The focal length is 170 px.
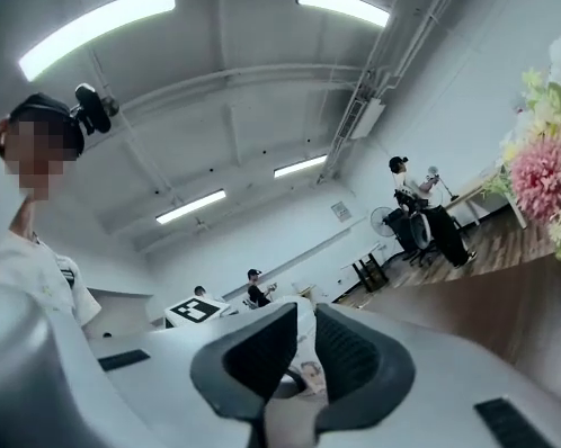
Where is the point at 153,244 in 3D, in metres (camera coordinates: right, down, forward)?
(-2.862, 0.473, 3.497)

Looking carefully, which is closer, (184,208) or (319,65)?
(319,65)

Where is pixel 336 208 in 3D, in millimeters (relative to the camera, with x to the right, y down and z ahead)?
(1463, -399, 4312)

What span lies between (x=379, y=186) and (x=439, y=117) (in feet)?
6.643

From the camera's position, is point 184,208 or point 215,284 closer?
point 184,208

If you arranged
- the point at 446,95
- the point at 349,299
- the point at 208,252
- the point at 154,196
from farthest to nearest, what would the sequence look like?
the point at 208,252 > the point at 349,299 > the point at 154,196 > the point at 446,95

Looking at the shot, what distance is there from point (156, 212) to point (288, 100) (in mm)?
3092

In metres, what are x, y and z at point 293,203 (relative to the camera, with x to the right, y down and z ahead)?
(0.319, -0.525, 4.277)

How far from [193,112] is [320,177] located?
10.741ft

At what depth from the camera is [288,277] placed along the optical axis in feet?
12.208

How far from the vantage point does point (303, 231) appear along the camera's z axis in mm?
4051

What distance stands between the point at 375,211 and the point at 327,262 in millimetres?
1694

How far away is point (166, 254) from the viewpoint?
3.608 meters

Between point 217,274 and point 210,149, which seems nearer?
point 210,149

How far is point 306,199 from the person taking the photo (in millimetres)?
4334

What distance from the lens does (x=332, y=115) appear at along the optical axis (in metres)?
2.995

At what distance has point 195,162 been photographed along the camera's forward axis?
2.702m

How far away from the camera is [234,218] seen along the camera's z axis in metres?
4.028

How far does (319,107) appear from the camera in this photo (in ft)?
8.898

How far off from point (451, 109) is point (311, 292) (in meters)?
4.325

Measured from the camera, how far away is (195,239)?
378.4 centimetres

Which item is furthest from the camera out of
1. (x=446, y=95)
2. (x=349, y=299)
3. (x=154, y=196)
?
(x=349, y=299)

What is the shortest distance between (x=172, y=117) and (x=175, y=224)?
229.0 centimetres
